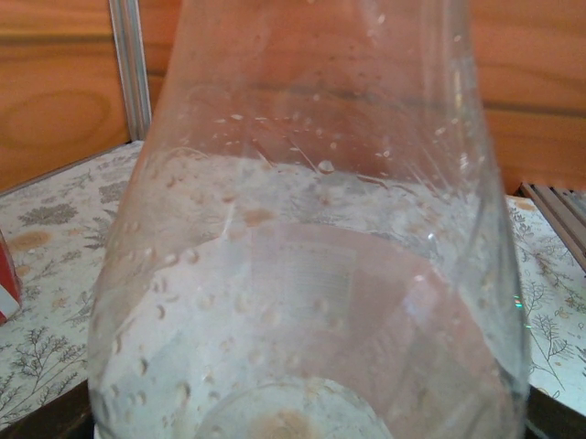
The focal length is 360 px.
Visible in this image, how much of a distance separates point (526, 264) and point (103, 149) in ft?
2.35

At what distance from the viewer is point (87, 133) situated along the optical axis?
0.64 m

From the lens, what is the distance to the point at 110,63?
0.66m

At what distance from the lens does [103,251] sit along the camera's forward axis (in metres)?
0.37

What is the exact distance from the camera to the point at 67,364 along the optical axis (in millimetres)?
248

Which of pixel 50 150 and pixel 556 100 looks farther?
pixel 50 150

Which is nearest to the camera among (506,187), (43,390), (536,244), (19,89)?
(43,390)

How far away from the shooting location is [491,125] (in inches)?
22.55

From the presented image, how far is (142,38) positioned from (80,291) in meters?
0.55

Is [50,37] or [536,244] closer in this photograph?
[536,244]

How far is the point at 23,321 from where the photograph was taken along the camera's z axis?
280mm

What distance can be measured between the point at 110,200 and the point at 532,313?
1.628ft

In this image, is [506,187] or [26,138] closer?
[26,138]

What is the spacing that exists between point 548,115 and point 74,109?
0.77 meters

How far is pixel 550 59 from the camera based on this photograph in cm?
51.5

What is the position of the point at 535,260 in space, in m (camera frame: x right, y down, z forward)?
(0.272, 0.047, 0.399)

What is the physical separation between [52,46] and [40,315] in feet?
1.52

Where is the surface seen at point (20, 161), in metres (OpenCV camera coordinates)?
(-0.413, -0.087, 0.534)

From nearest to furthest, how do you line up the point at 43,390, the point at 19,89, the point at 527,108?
1. the point at 43,390
2. the point at 19,89
3. the point at 527,108

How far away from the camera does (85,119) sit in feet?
2.07

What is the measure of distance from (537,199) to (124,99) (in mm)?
763

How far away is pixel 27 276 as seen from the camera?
32.7 cm

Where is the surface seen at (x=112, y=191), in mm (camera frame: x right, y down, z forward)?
(-252, -38, 494)
